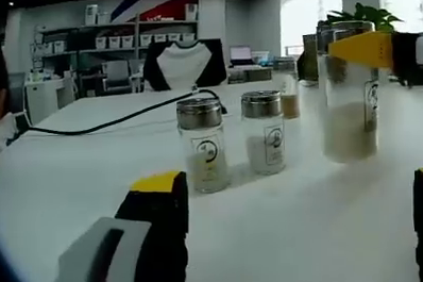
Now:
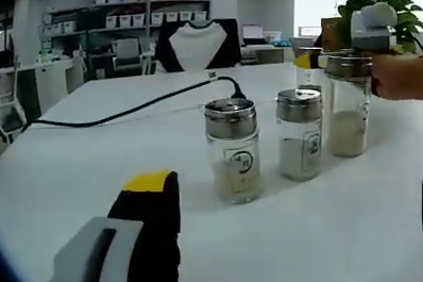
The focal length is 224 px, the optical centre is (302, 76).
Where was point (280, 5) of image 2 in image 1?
[266, 26]
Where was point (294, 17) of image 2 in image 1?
[281, 37]
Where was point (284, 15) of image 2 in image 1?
[270, 35]
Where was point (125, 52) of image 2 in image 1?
[115, 74]
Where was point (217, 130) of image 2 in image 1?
[186, 122]
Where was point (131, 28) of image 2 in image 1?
[120, 49]
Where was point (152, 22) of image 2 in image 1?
[141, 44]
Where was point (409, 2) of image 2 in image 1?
[386, 14]
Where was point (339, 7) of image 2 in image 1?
[320, 23]
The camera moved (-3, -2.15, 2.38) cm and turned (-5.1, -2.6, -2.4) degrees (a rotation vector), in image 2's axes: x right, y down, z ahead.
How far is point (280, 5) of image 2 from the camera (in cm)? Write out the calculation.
Match in image 1: (266, 26)
Lens distortion: small
Without the rotation = (266, 26) rotated by (5.1, 2.6, 2.4) degrees = (278, 4)
Disparity in x = 278 − 280 = -2 px, too small to triangulate
Estimated depth ≈ 478.7 cm
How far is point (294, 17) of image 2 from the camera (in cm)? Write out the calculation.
Match in image 1: (281, 37)
Lens distortion: small
Without the rotation = (281, 37) rotated by (5.1, 2.6, 2.4) degrees = (293, 16)
Disparity in x = 293 − 294 = -1 px, too small to triangulate
Estimated depth ≈ 436.7 cm
